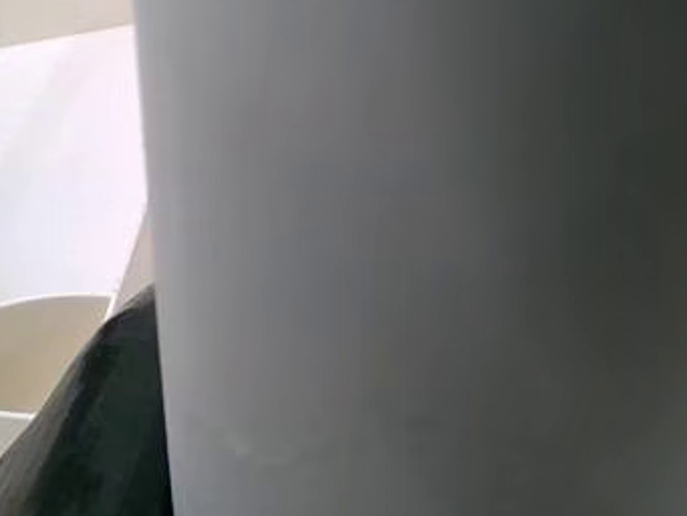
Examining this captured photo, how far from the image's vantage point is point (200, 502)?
5.5 cm

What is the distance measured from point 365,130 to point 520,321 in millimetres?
15

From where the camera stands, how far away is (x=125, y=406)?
0.06 meters

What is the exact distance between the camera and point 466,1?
40mm

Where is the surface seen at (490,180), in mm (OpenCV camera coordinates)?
(8, -4, 44)

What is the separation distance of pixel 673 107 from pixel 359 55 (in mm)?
16

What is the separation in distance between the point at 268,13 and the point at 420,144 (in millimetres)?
11

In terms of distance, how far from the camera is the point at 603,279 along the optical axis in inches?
1.86

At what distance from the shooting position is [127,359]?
0.224 feet

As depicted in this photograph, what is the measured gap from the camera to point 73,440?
0.199ft

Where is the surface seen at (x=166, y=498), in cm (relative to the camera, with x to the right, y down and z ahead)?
(-1.3, 1.7, 5.9)

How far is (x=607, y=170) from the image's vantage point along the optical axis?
0.04 m

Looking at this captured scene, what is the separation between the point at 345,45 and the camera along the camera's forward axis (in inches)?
1.69

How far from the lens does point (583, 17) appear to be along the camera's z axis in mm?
39

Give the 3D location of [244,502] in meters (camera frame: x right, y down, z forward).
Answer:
(-0.007, 0.016, 0.053)
